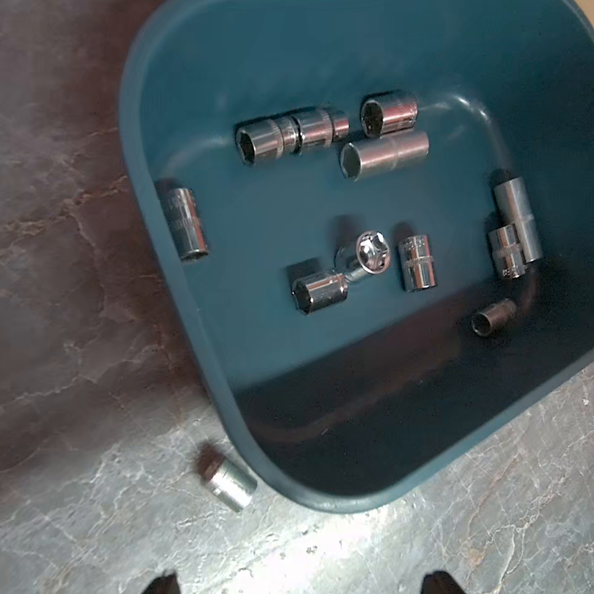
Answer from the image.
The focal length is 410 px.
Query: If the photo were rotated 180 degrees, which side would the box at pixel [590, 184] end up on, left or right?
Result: left
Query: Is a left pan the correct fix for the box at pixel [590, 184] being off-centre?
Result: no
